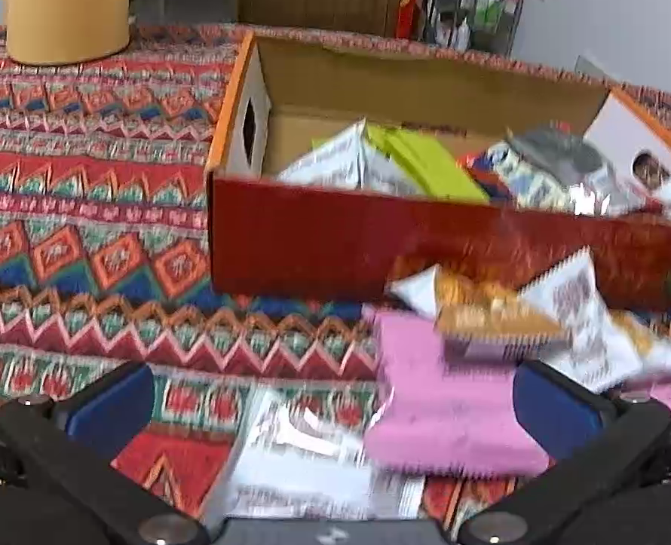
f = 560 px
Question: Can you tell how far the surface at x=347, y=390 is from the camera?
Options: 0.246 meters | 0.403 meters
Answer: 0.246 meters

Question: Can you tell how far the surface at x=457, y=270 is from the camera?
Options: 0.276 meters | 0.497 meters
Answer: 0.276 meters

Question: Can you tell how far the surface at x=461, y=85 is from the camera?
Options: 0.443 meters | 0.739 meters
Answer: 0.443 meters

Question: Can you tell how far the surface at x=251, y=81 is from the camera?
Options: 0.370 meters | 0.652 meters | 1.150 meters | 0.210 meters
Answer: 0.370 meters

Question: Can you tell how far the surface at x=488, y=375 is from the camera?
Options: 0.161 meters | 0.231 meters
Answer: 0.231 meters

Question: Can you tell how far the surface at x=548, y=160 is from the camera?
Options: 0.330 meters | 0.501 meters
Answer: 0.330 meters

